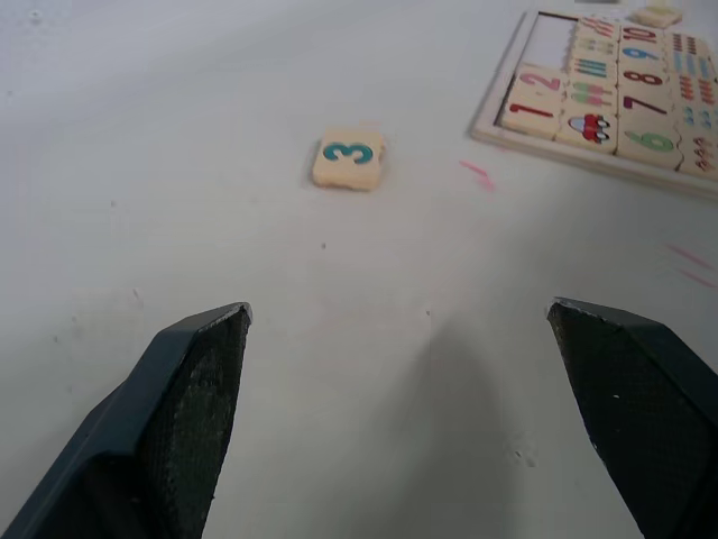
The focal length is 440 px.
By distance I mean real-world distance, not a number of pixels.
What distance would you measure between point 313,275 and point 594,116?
173mm

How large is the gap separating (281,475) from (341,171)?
119 millimetres

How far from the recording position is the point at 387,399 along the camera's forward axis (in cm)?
11.7

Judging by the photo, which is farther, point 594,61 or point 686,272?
point 594,61

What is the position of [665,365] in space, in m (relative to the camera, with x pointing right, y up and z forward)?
(0.047, -0.015, 0.067)

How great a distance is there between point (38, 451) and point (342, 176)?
13.1 centimetres

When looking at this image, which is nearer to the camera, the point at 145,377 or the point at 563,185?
the point at 145,377

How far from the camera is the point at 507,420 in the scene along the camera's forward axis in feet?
0.376

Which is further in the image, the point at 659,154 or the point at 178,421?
the point at 659,154

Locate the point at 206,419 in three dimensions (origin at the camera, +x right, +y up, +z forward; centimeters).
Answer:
(-2.6, -2.6, 7.4)

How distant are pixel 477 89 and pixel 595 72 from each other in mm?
78

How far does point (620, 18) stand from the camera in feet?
1.135

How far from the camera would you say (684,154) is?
0.669 feet

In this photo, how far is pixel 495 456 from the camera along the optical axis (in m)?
0.109

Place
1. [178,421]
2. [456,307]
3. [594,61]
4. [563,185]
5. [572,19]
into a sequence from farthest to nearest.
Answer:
[572,19]
[594,61]
[563,185]
[456,307]
[178,421]

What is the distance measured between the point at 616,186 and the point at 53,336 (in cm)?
21.7

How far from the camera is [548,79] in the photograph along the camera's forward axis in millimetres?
250

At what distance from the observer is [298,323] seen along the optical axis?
132mm

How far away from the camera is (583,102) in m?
0.233

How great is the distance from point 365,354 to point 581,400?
5.7 centimetres

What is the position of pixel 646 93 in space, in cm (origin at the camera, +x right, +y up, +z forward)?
(15.9, 9.6, 24.3)

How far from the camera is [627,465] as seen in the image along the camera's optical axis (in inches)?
2.93

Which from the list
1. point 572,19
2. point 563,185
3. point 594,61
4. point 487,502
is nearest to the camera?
point 487,502
